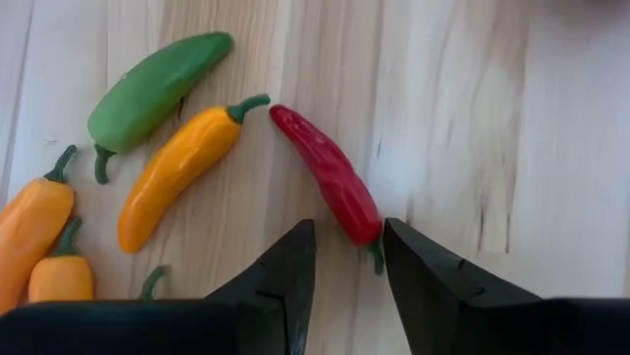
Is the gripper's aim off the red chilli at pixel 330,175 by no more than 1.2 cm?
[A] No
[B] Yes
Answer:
[A]
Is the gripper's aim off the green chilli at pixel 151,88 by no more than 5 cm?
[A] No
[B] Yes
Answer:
[A]
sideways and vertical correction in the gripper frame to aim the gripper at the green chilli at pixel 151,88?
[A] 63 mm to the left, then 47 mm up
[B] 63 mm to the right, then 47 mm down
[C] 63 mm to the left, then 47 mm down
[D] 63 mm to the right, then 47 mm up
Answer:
[A]
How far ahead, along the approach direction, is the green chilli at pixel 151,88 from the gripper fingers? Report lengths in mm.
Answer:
8 mm.
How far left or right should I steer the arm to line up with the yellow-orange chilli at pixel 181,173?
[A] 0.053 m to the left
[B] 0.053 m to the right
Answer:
[A]
